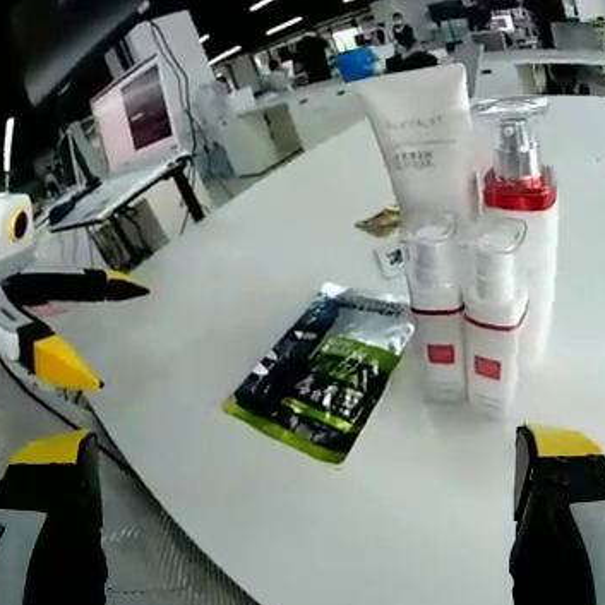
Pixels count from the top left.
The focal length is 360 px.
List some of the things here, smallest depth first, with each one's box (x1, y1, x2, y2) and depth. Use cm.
white squeeze tube: [464, 219, 528, 418], 14.0 cm
small white red bottle: [473, 99, 559, 370], 14.5 cm
white squeeze tube: [404, 213, 466, 404], 16.2 cm
white squeeze tube: [355, 63, 480, 226], 16.8 cm
green black foil packet: [223, 283, 413, 464], 25.7 cm
computer monitor: [91, 55, 178, 173], 73.7 cm

